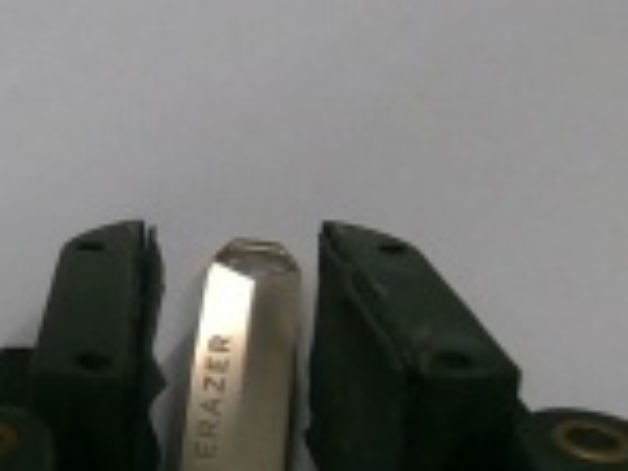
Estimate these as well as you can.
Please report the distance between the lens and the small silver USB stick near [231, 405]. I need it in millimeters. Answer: From the viewpoint of this photo, the small silver USB stick near [231, 405] is 100 mm away.
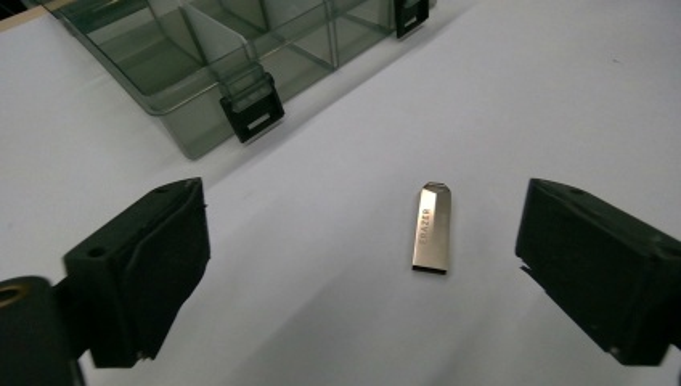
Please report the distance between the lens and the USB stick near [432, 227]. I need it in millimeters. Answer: From the viewpoint of this photo, the USB stick near [432, 227] is 133 mm away.
